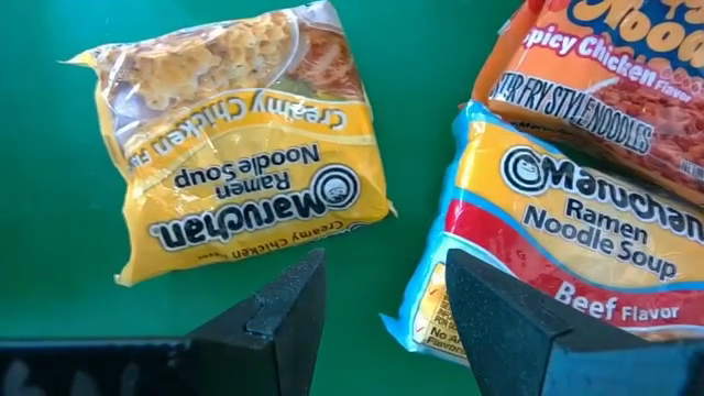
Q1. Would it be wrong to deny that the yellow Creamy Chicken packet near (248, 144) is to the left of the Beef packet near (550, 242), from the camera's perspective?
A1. yes

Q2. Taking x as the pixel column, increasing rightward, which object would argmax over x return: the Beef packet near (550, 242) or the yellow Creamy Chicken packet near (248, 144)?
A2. the Beef packet

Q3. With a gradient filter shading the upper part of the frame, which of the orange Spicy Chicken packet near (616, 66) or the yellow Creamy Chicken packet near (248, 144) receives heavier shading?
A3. the orange Spicy Chicken packet

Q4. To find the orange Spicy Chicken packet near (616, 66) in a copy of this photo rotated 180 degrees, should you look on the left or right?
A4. left

